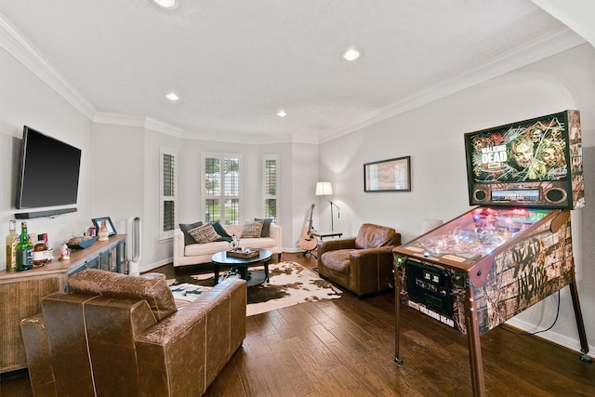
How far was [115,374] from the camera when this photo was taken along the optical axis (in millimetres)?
1341

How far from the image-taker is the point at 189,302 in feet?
6.80

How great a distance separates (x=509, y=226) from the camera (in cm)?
189

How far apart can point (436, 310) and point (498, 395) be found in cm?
69

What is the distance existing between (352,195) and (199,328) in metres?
3.79

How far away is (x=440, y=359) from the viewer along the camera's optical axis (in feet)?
6.64

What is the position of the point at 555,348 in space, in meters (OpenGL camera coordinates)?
(2.26, -1.31, -2.16)

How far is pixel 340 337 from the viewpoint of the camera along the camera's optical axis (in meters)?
2.33

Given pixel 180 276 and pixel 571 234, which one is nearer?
pixel 571 234

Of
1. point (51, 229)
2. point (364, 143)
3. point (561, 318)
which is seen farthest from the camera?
point (364, 143)

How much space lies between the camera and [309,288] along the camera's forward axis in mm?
3504

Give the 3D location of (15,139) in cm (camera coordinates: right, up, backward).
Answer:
(-254, 53, -221)

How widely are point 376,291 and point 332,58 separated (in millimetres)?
2835

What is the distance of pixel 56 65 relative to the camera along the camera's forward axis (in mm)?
2625

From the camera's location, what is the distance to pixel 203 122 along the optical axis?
4.70 metres

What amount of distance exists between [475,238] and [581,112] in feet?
4.79

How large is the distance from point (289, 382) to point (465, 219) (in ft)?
6.46

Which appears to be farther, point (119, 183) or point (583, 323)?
point (119, 183)

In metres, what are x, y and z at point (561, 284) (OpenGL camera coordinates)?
(2.04, -0.66, -1.90)

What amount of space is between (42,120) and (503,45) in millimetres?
4708

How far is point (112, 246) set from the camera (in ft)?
10.4

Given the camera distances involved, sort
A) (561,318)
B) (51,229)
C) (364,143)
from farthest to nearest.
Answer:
(364,143), (51,229), (561,318)
